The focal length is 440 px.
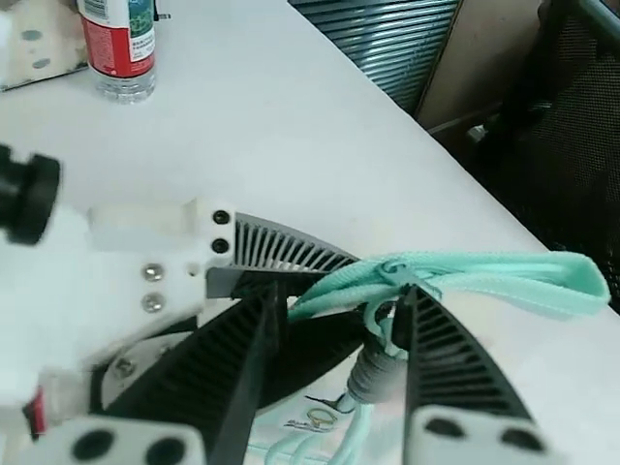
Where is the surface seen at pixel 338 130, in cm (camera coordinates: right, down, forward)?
(3.9, -10.8, 49.7)

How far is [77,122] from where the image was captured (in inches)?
16.43

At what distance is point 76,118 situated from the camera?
16.51 inches

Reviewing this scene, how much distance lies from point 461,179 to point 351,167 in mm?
131

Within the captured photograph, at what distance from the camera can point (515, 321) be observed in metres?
0.401

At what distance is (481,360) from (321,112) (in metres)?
0.439

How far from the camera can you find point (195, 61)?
0.509 m

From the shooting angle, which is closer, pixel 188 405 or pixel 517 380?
pixel 188 405

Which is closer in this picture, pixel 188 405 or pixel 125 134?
pixel 188 405

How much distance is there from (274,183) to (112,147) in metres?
0.153

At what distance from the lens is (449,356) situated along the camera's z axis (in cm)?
9.9

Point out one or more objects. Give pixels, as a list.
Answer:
- plastic bottle (115,44)

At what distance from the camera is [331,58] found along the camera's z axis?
57.6 centimetres

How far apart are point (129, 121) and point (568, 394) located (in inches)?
18.37

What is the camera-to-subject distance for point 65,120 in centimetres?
41.5

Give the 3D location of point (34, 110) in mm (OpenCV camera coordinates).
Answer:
(-252, -107, 413)

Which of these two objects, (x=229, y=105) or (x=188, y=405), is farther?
(x=229, y=105)

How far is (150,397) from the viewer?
0.081 meters
